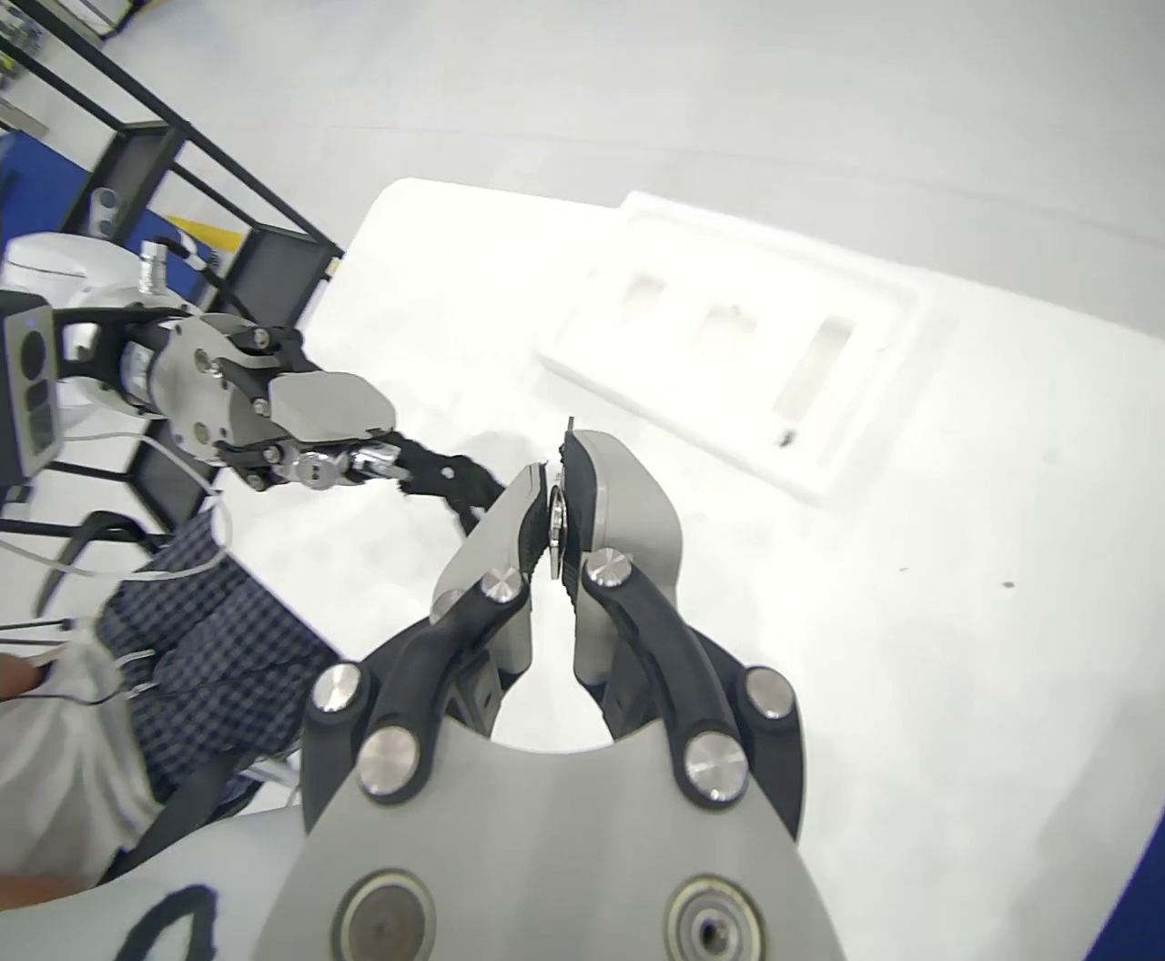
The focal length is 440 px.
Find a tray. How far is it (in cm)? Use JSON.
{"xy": [774, 265], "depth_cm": 39.4}
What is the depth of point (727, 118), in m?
1.144
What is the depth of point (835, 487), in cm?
36.8
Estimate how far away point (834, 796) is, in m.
0.320
